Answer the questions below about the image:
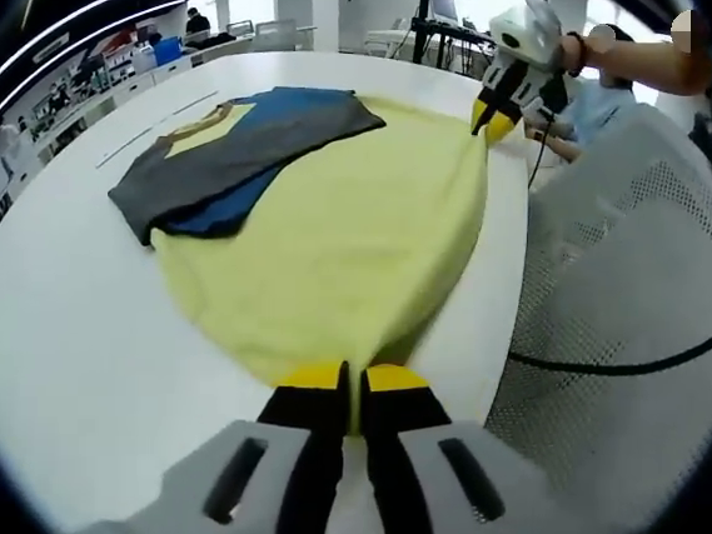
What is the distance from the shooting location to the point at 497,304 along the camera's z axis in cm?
14.4

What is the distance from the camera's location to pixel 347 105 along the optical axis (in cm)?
29.5

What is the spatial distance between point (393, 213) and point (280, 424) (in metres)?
0.152

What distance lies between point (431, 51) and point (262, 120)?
1.920m

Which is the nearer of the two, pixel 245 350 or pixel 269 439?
pixel 269 439

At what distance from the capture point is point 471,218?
17.9 cm

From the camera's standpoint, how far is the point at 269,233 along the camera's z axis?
0.169 metres

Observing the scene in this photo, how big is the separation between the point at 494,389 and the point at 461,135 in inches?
10.83

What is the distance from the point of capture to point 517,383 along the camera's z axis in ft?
0.388

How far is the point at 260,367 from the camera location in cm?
11.9

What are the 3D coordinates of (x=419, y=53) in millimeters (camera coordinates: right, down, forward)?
(245, -786, 721)

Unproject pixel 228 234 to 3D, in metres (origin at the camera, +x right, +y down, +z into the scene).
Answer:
(-0.088, -0.022, 0.167)

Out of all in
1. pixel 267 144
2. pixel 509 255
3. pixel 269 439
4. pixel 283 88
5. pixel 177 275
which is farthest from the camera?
pixel 283 88

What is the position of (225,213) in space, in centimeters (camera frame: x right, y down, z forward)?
(-9.4, -3.8, 17.3)

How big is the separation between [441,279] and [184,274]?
160 mm

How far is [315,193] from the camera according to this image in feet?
0.639

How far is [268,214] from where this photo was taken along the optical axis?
0.587ft

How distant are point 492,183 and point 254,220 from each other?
0.209m

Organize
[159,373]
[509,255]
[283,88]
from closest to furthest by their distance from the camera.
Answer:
[159,373] → [509,255] → [283,88]

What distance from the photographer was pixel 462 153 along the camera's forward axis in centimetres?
24.2

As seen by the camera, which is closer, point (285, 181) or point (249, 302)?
point (249, 302)

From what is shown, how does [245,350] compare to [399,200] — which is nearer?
[245,350]

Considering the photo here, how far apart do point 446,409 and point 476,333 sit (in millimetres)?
46
